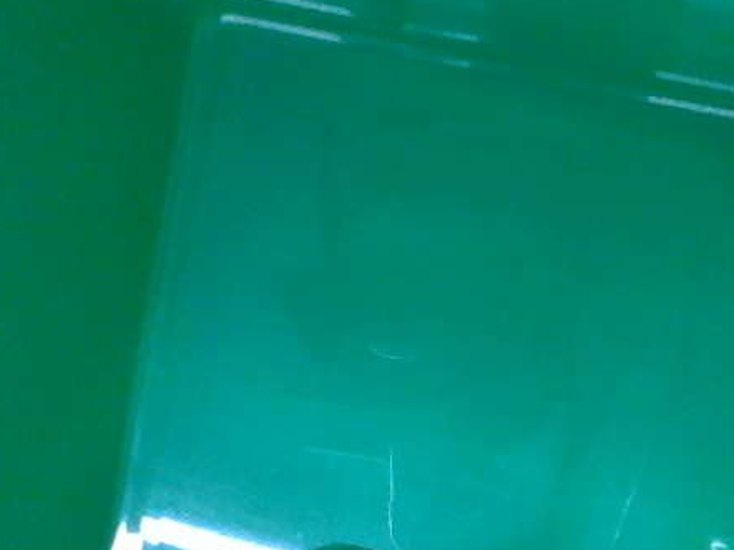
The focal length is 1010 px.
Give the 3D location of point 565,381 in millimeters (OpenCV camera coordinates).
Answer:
(43, 23, 219)

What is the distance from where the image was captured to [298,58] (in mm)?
211

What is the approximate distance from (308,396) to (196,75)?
0.238 feet

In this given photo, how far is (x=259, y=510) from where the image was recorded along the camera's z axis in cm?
23.1

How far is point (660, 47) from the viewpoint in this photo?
19.3 cm

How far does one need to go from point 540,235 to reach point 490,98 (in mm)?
30

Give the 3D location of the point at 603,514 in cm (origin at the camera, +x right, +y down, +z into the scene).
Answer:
(5.3, 5.4, 22.5)

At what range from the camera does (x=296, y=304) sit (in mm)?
221

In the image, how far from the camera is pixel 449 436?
224 mm

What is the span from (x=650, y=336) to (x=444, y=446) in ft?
0.166

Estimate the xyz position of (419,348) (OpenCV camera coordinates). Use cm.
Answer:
(1.1, 1.6, 22.1)

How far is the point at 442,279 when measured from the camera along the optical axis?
0.713ft

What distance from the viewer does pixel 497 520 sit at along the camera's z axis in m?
0.226

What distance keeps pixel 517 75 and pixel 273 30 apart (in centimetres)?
5.0

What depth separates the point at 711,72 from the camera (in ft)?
0.642

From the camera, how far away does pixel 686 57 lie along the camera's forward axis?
0.635ft

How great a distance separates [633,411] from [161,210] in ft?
0.365
